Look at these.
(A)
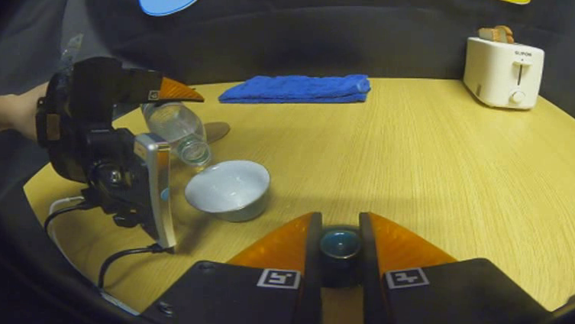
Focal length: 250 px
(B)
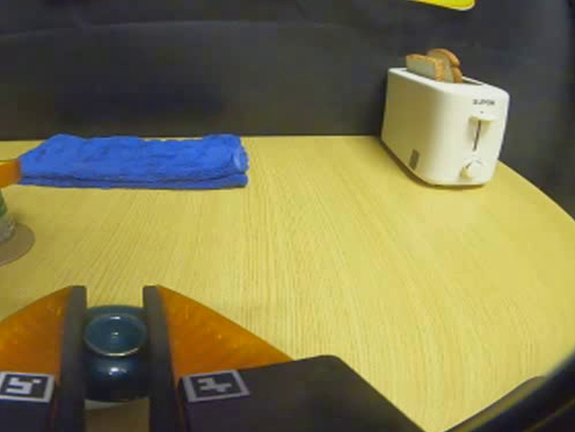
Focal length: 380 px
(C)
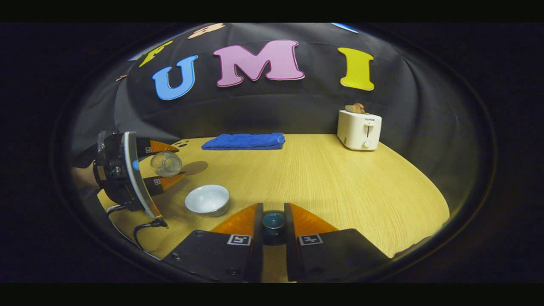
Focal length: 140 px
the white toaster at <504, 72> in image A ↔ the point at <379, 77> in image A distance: 36 centimetres
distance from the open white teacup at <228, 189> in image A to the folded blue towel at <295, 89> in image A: 37 centimetres
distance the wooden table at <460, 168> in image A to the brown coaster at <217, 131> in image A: 43 centimetres
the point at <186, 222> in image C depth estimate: 21 centimetres
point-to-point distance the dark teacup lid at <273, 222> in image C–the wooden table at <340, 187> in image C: 24 centimetres
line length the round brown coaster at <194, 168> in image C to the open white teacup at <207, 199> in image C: 23 centimetres
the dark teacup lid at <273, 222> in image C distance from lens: 11 centimetres
